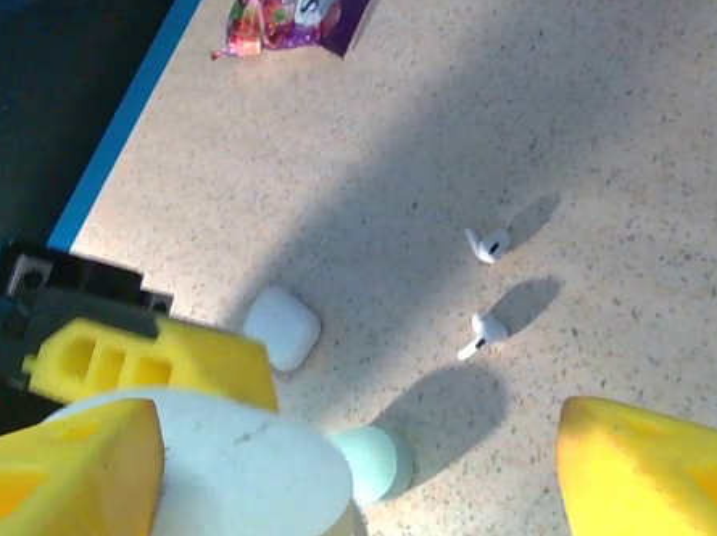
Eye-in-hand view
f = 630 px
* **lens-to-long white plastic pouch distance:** Long white plastic pouch not found
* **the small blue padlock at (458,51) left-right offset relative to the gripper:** No small blue padlock visible
